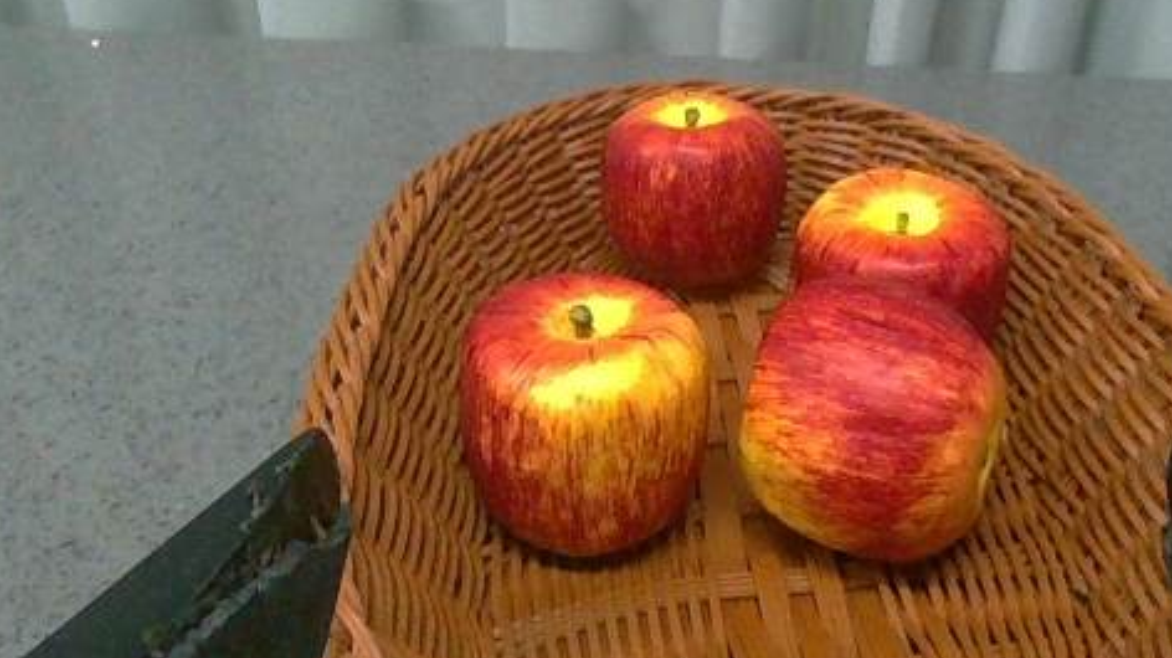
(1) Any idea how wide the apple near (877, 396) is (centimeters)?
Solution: ~6.2 cm
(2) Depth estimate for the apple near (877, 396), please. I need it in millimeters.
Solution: ~237 mm
